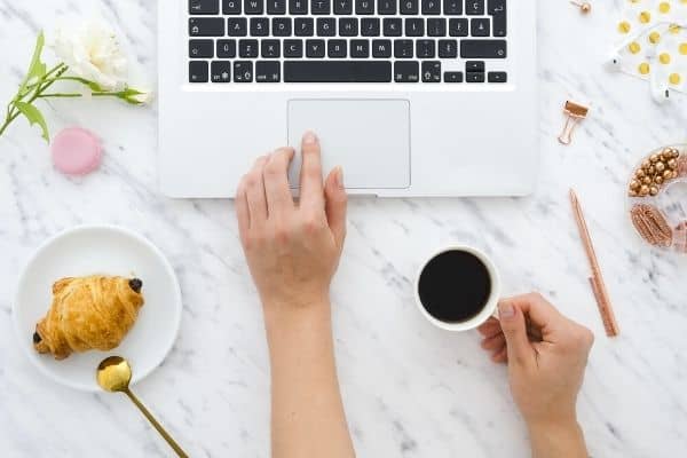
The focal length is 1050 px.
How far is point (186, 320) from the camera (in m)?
0.929
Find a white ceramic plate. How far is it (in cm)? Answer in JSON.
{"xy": [105, 262], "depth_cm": 92.1}
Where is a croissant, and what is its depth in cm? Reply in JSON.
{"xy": [88, 315], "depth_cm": 87.4}
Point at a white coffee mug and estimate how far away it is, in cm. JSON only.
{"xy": [484, 309], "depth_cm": 89.3}
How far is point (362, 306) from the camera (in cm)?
93.3
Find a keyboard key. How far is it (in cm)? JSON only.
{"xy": [337, 71], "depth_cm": 90.1}
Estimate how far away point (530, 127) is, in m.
0.911
